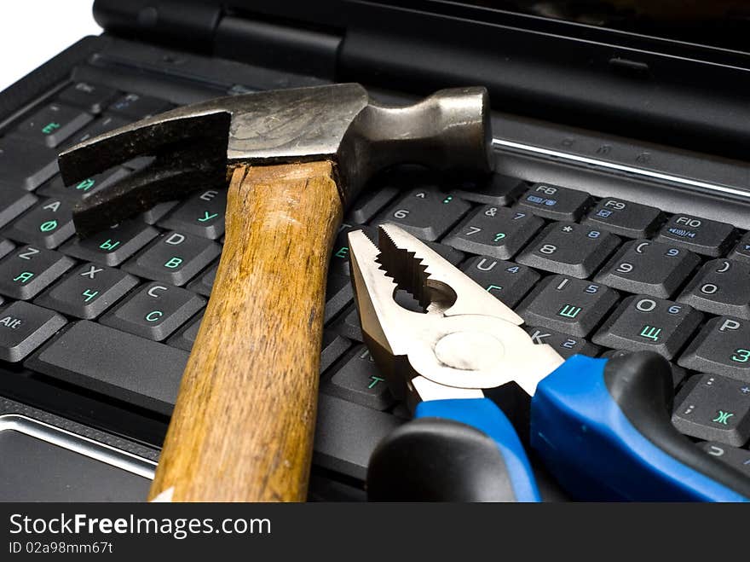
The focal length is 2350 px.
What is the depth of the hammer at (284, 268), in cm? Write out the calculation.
Edge pixels: (58, 165), (491, 165)
Physical span across the view: about 10.3 cm
Span in the image = 491 - 58 = 433 px
Distance = focal length * physical span / span in the image = 2350 * 10.3 / 433 = 55.9 cm
